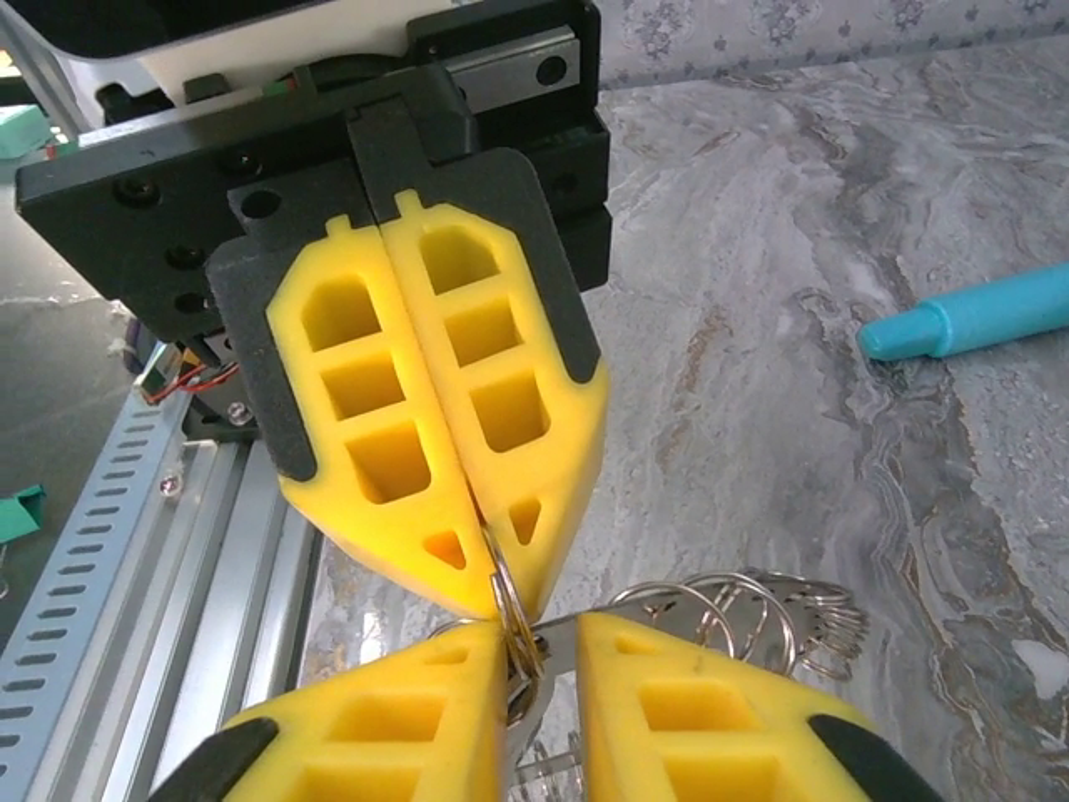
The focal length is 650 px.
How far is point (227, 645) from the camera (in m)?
0.28
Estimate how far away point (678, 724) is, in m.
0.07
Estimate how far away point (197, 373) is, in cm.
37.8
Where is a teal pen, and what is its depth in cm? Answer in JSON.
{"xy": [993, 313], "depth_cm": 32.7}
